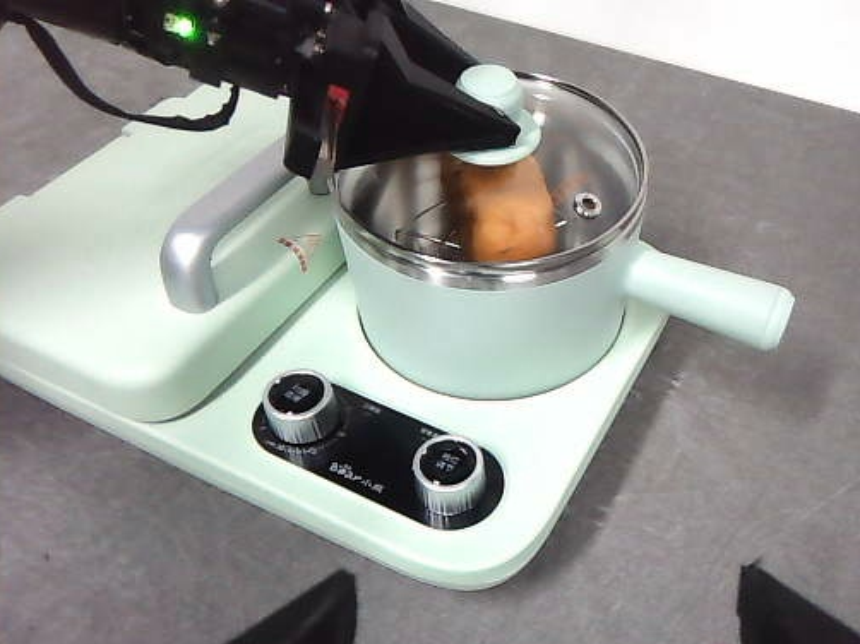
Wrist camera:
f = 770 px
Prompt: quick one: does the small steamer at column 492, row 317 have to move left or right to line up with the gripper? Return JSON.
Response: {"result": "right"}

Prompt: Would a straight-line move of 200 mm from the gripper's fingertips be enough to reach the lid at column 552, row 146? Return JSON.
Response: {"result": false}

Prompt: Along the gripper's pointing axis, does a displacement of 200 mm bring the fingertips beyond the plane level with the small steamer at column 492, row 317? Return JSON.
Response: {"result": false}

